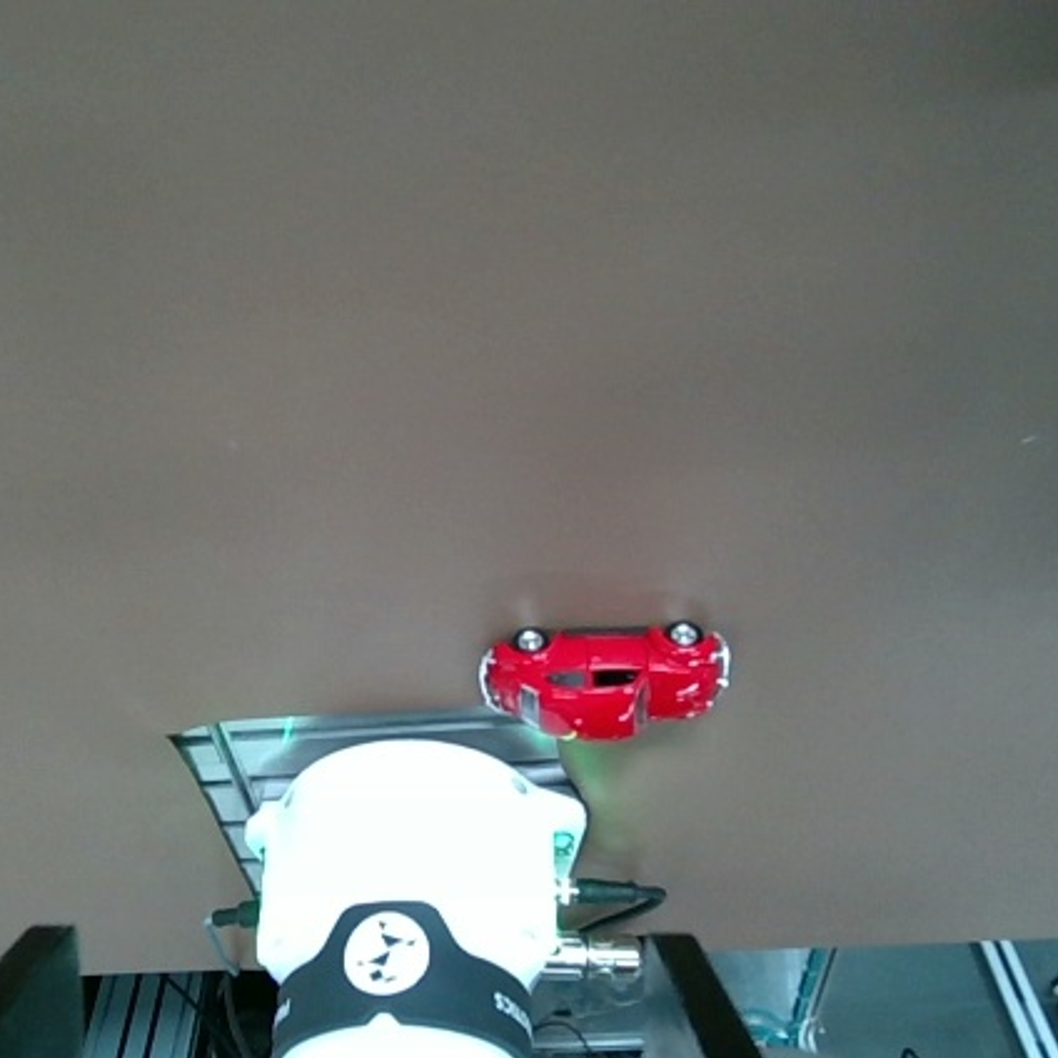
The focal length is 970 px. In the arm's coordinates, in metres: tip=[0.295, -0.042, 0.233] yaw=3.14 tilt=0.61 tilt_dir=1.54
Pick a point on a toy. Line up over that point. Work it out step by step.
Toy: pixel (597, 684)
Spot straight below the gripper: (410, 319)
Gap right in the picture ≈ 0.080 m
Gap up in the picture ≈ -0.159 m
Picture right, in the arm's axes = (cos(yaw), sin(yaw)) = (cos(3.14), sin(3.14)) = (-1.000, 0.002)
Picture up, in the arm's axes = (-sin(yaw), cos(yaw)) = (-0.002, -1.000)
Move = gap right * picture right + gap up * picture up = 0.080 * (-1.000, 0.002) + (-0.159) * (-0.002, -1.000) = (-0.080, 0.159) m
New position = tip + move = (0.295, -0.042) + (-0.080, 0.159) = (0.215, 0.117) m
Distance to move = sqrt((-0.080)^2 + 0.159^2) = 0.178 m
Lined up to begin with (within 0.02 m)? 0.178 >= 0.02, so no
